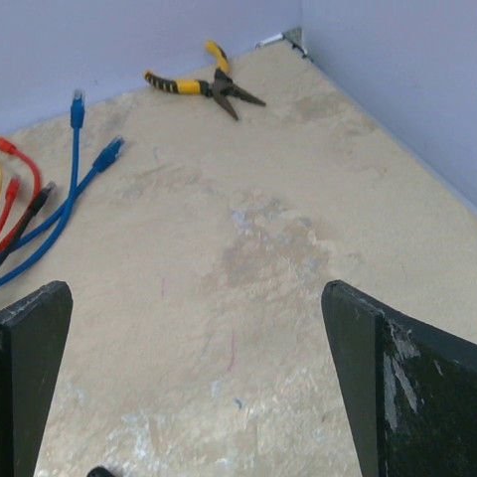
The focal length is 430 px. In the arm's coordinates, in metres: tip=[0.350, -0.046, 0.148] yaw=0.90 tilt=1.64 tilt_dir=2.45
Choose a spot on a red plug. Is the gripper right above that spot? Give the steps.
Red plug: pixel (4, 144)
Going straight down, the gripper lands at: (248, 462)
Error right in the picture ≈ -0.232 m
Error up in the picture ≈ 0.333 m
Picture right, in the arm's axes = (cos(yaw), sin(yaw)) = (cos(0.90), sin(0.90)) = (0.622, 0.783)
Picture up, in the arm's axes = (-sin(yaw), cos(yaw)) = (-0.783, 0.622)
Move = error right × picture right + error up × picture up = -0.232 × (0.622, 0.783) + 0.333 × (-0.783, 0.622) = (-0.405, 0.025) m
New position = tip + move = (0.350, -0.046) + (-0.405, 0.025) = (-0.055, -0.021) m
Distance to move = √((-0.405)² + 0.025²) = 0.406 m
Lined up (within 0.02 m)? 0.406 ≥ 0.02, so no
